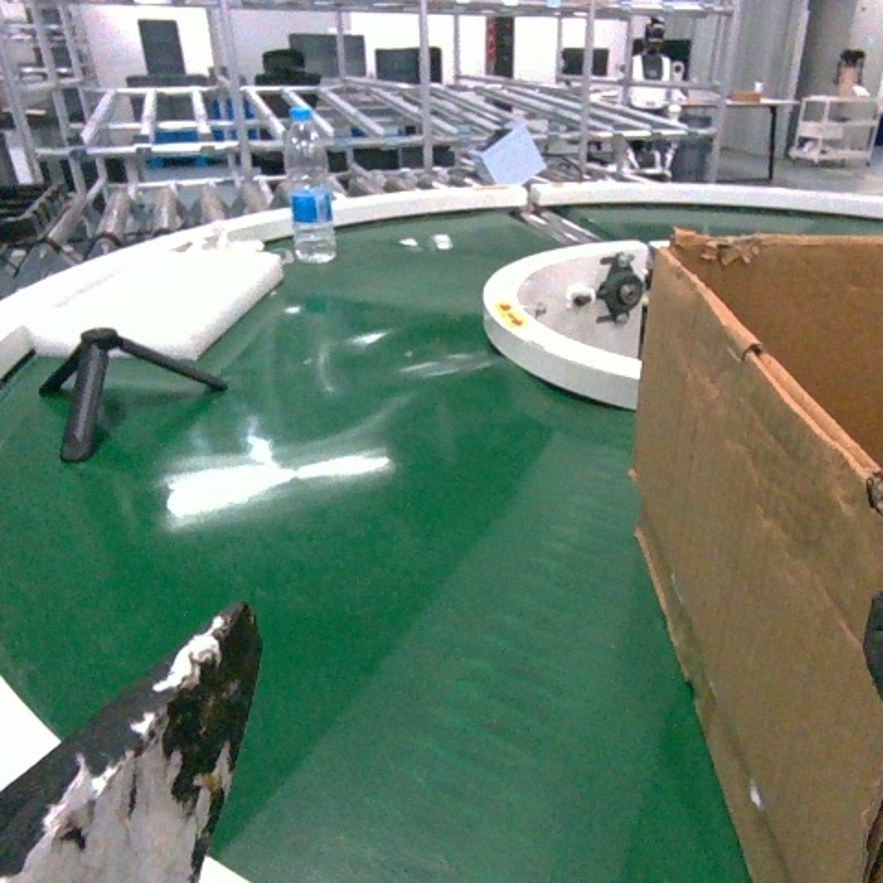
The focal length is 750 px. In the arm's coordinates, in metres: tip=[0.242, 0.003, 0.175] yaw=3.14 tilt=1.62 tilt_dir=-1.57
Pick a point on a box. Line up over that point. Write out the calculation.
Box: at (769, 534)
Where the gripper would land: below the picture
Error right in the picture: about 0.085 m
Error up in the picture: about 0.139 m
Picture right, in the arm's axes = (cos(yaw), sin(yaw)) = (cos(3.14), sin(3.14)) = (-1.000, 0.002)
Picture up, in the arm's axes = (-sin(yaw), cos(yaw)) = (-0.002, -1.000)
Move = error right * picture right + error up * picture up = 0.085 * (-1.000, 0.002) + 0.139 * (-0.002, -1.000) = (-0.085, -0.139) m
Target = tip + move = (0.242, 0.003) + (-0.085, -0.139) = (0.157, -0.136) m
Length of the move = sqrt((-0.085)^2 + (-0.139)^2) = 0.163 m
Lined up already (within 0.02 m)? 0.163 >= 0.02, so no
